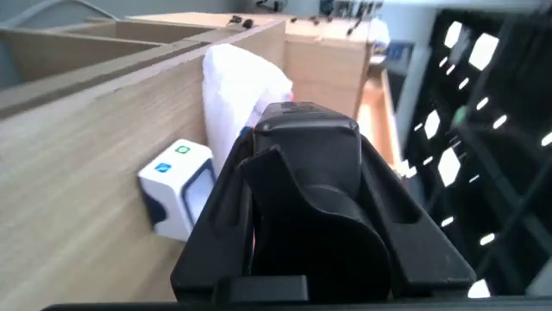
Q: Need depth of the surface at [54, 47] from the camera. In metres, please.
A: About 0.738 metres from the camera.
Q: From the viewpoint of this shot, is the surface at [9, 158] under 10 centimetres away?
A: No
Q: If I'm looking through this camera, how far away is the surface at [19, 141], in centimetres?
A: Roughly 22.1 centimetres.
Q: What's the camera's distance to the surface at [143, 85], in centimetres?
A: Depth: 34.2 centimetres.
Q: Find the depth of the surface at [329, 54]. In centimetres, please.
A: I'd say 88.2 centimetres.
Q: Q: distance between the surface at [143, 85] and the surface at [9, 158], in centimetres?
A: Just about 15.9 centimetres.
